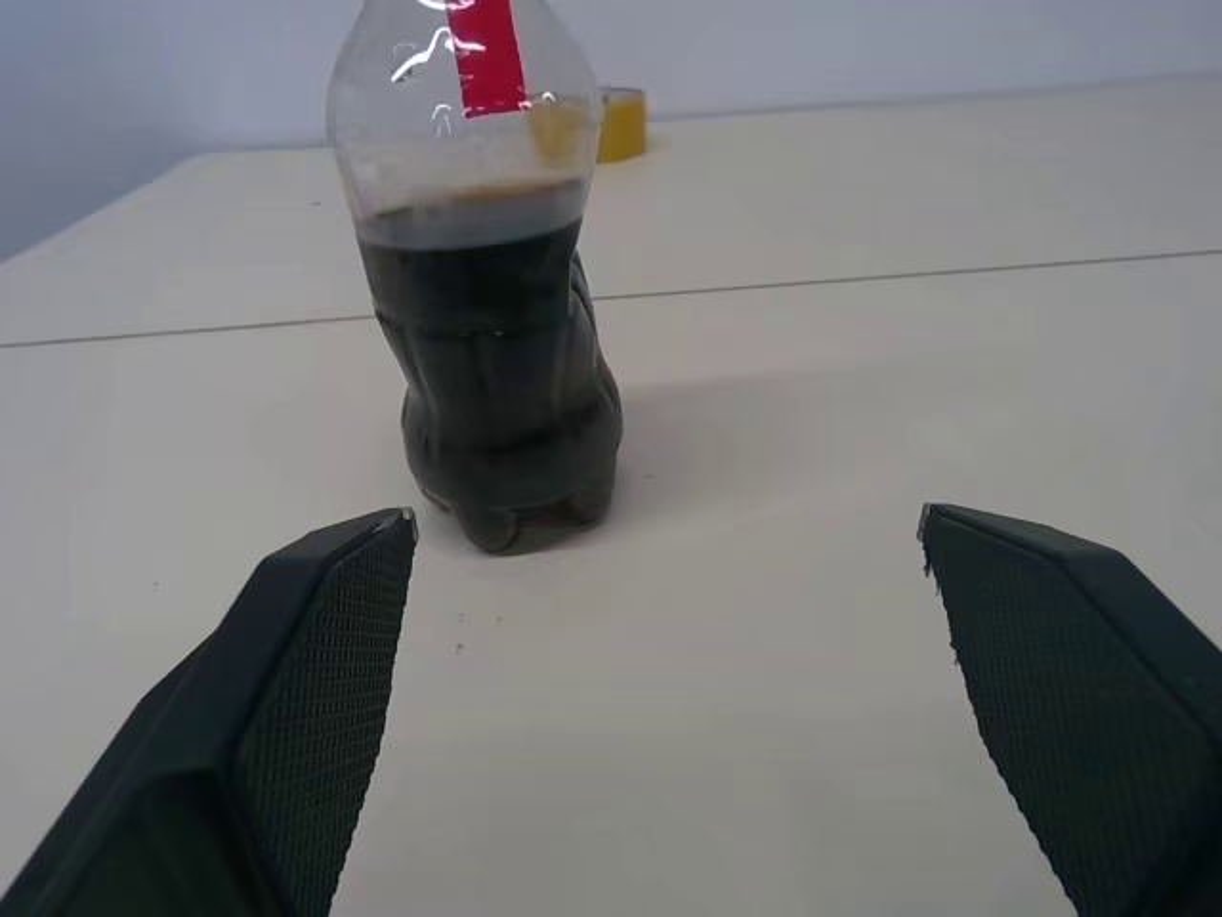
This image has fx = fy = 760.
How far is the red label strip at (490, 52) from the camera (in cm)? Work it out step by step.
Real size ≈ 1.3 cm
Edges: (457, 60), (519, 47)
Apparent size = √((519 - 457)² + (60 - 47)²) = 63 px
Depth = focal length × real size / apparent size = 760 × 1.3 / 63 = 15.7 cm
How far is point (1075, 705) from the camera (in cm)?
7.1
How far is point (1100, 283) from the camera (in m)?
0.297
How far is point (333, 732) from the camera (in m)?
0.072
